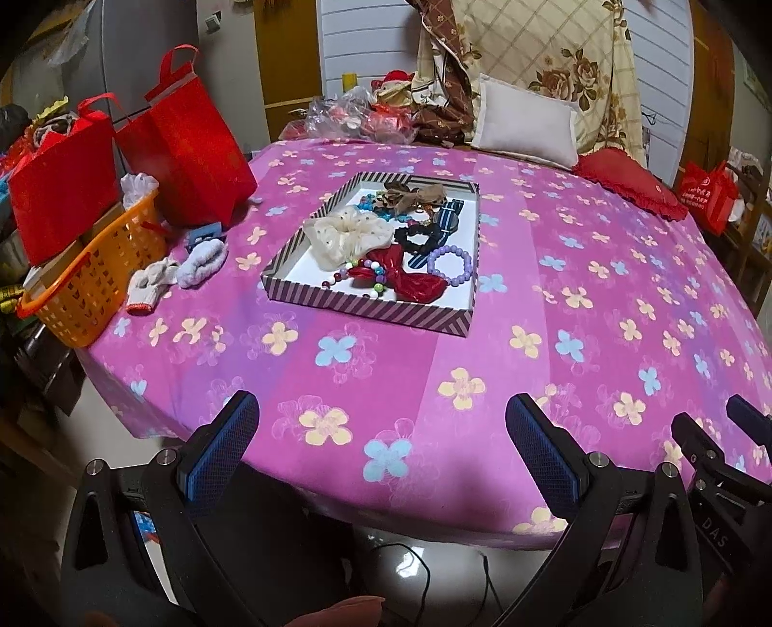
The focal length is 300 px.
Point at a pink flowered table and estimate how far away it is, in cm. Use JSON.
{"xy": [386, 367], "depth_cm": 26.5}
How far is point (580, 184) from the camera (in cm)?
63.0
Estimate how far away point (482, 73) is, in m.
0.84
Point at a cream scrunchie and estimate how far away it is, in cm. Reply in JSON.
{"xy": [345, 236], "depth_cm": 35.9}
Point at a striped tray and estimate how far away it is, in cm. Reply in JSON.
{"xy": [365, 307], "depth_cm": 29.3}
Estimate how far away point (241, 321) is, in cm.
30.9
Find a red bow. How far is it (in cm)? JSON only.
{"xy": [409, 279], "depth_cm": 32.0}
